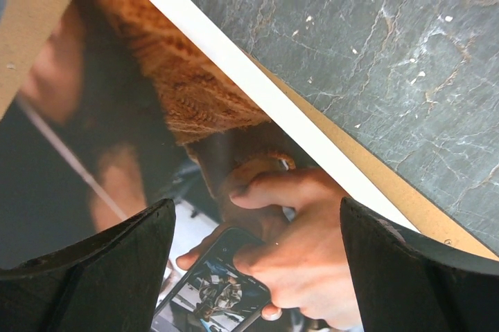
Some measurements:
**Question:** How far does the brown cardboard @ <31, 15> sit from the gripper fingertips? Use a full sentence.
**Answer:** From the fingertips, the distance to the brown cardboard @ <31, 15> comes to 17.6 cm.

